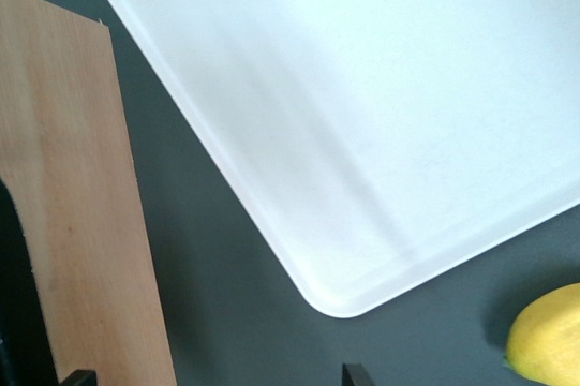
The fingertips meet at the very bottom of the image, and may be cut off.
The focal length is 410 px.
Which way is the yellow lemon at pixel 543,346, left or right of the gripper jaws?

right

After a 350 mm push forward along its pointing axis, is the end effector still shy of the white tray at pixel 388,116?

No

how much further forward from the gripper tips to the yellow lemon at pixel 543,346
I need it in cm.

9.5

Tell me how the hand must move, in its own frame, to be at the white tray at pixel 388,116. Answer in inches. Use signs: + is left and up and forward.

-4.5, 4.5, 6.2

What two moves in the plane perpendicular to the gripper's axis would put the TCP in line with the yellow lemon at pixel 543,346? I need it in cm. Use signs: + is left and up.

-19.4, -3.2

